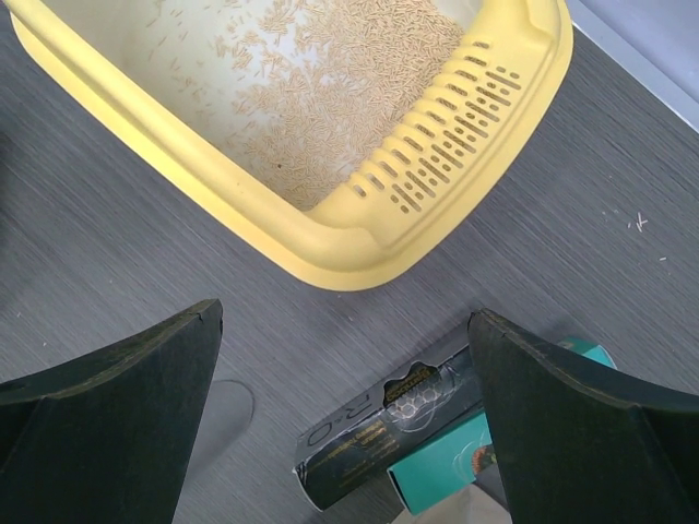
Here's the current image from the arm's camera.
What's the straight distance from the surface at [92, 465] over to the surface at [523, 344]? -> ~3.8 in
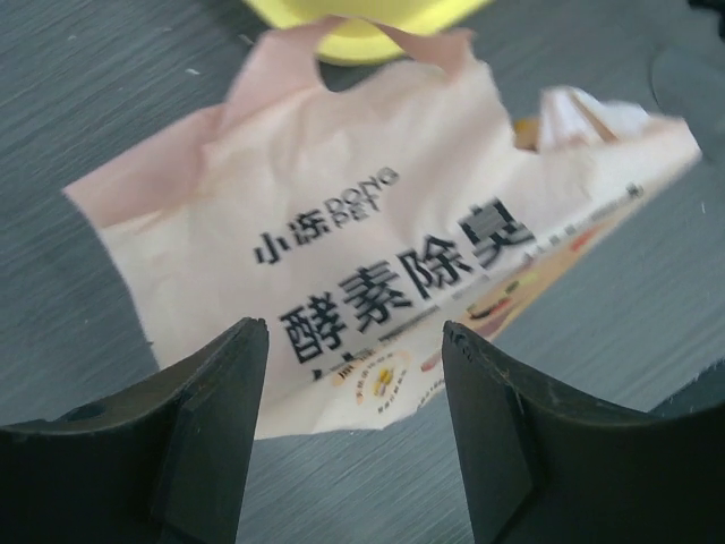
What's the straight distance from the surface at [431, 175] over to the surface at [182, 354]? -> ~4.7 in
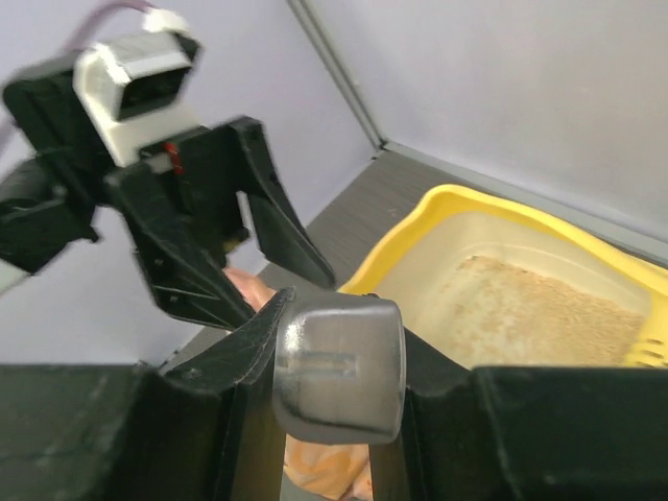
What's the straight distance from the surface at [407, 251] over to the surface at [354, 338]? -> ~19.5 in
